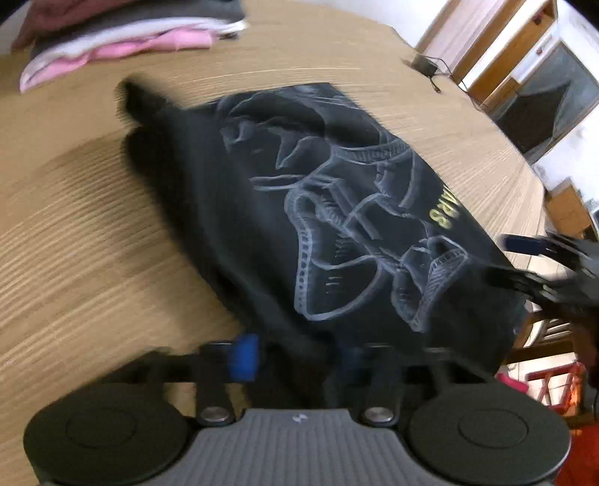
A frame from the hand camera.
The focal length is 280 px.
<question>Please report the distance between the lens and the point at (78, 256).
(1) 15.4 centimeters (2) 8.0 centimeters (3) 4.2 centimeters (4) 29.6 centimeters</question>
<answer>(1) 15.4 centimeters</answer>
<question>Which is the far one, the point at (102, 401) or the point at (102, 235)?
(1) the point at (102, 235) (2) the point at (102, 401)</question>
<answer>(1) the point at (102, 235)</answer>
<question>Depth to the point at (489, 446), please.
(1) 9.4 centimeters (2) 4.4 centimeters (3) 0.9 centimeters (4) 2.0 centimeters</question>
<answer>(2) 4.4 centimeters</answer>
<question>Camera-wise, the point at (496, 386) or the point at (215, 95), which is closer?
(1) the point at (496, 386) (2) the point at (215, 95)</question>
<answer>(1) the point at (496, 386)</answer>
<question>Please tell me the depth of the point at (484, 393) as seen from the camera.
(1) 6.1 centimeters (2) 28.7 centimeters (3) 13.2 centimeters</question>
<answer>(1) 6.1 centimeters</answer>
<question>How far is the point at (215, 95) from the point at (484, 393)?
(1) 33.4 centimeters (2) 7.2 centimeters (3) 15.5 centimeters</question>
<answer>(1) 33.4 centimeters</answer>
<question>how far is the point at (496, 386) from the point at (102, 401) in real life
(1) 6.1 centimeters (2) 10.9 centimeters</question>
<answer>(2) 10.9 centimeters</answer>
